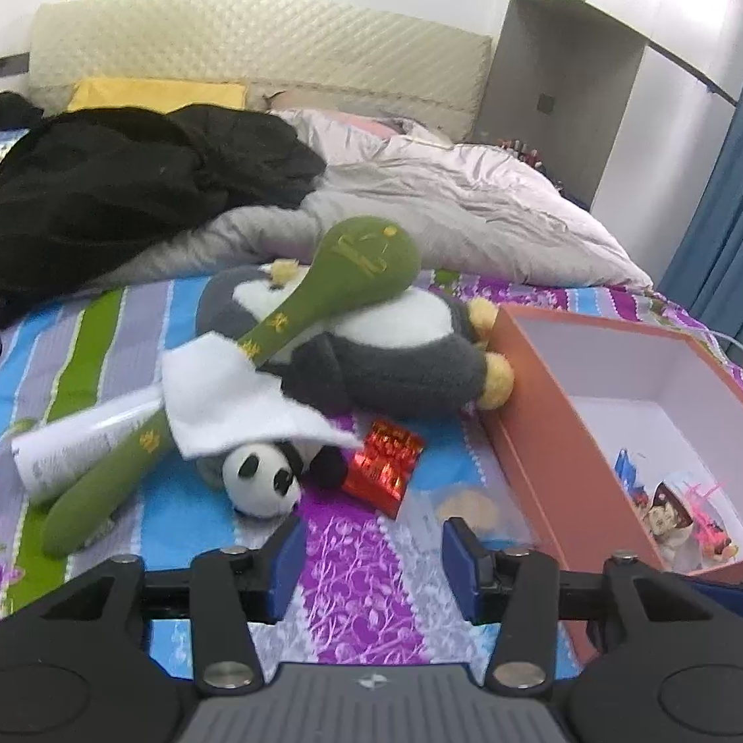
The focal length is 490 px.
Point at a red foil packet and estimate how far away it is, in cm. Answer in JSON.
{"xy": [386, 462], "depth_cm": 45.1}
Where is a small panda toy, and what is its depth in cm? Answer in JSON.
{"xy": [265, 475], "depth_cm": 35.3}
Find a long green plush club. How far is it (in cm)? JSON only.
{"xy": [284, 330], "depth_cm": 41.9}
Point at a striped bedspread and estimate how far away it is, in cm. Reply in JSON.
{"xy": [363, 593], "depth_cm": 34.5}
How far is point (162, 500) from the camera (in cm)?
37.1
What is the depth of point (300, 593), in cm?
34.0
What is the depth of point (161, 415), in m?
0.365
